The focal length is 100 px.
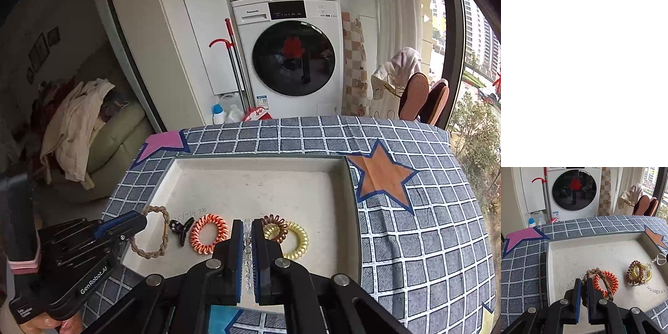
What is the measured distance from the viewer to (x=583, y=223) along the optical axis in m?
0.36

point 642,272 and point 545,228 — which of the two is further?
point 545,228

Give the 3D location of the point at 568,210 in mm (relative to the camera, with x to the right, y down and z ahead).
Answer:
(-187, -477, 1159)

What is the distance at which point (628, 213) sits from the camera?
929 millimetres

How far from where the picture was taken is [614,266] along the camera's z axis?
23.7 cm

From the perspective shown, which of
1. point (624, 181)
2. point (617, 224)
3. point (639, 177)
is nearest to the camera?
point (617, 224)

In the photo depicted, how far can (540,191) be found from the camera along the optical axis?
91.5 centimetres

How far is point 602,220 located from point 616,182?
46.45 inches

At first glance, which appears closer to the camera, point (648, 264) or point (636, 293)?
point (636, 293)

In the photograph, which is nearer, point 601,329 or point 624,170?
point 601,329

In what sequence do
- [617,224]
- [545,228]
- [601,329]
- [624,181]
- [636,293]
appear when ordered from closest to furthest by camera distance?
[601,329] < [636,293] < [545,228] < [617,224] < [624,181]

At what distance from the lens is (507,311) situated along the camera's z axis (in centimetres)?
14.6

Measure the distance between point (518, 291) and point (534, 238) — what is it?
0.17 metres

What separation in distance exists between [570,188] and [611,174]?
2.005ft

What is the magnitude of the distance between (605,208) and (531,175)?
102.9cm

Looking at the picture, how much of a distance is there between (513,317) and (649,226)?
22.07 inches

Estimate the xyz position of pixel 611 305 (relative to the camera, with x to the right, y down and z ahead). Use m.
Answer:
(0.022, 0.043, 0.072)

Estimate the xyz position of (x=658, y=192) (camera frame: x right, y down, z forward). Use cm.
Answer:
(77.8, -62.0, 76.9)

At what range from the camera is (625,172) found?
33.71 inches

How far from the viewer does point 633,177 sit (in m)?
0.83

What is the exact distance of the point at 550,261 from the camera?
228 millimetres

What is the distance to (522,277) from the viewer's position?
0.21 metres

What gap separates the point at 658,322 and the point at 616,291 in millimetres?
125
